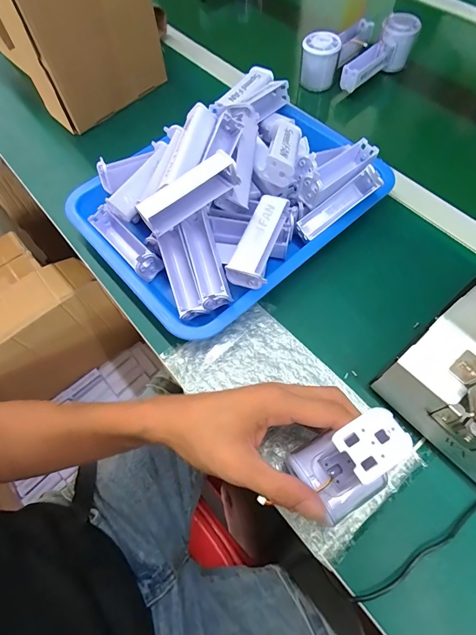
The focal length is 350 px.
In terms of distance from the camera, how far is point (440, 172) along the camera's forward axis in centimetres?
139.0

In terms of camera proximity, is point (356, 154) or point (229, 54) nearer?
point (356, 154)

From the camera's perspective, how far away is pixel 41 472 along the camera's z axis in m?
0.35

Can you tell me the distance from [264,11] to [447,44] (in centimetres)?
65.2

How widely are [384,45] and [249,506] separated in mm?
976

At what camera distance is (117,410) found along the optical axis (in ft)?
0.97

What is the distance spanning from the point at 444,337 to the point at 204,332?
0.20 meters

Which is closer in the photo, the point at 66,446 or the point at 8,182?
the point at 66,446

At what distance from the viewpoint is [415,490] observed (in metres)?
0.29

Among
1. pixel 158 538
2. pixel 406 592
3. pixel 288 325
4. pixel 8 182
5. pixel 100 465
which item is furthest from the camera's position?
pixel 8 182

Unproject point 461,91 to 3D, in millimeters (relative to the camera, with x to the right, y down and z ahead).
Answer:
(762, -773, 1185)

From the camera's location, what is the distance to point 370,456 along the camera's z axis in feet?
0.55

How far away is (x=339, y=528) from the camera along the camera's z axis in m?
0.28

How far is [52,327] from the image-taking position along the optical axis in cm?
80.2

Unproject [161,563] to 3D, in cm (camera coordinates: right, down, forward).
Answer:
(-8.8, 28.5, 40.2)

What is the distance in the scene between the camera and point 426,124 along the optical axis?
1275mm

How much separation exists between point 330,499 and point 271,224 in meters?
0.25

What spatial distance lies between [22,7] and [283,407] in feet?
1.90

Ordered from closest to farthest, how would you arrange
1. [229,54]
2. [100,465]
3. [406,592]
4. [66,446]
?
1. [406,592]
2. [66,446]
3. [100,465]
4. [229,54]

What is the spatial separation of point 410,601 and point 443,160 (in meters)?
1.53

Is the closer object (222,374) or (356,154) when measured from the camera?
(222,374)

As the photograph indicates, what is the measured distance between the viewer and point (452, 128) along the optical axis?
127.3 cm

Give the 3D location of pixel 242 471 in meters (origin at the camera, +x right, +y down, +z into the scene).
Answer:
(0.003, 0.106, 0.240)
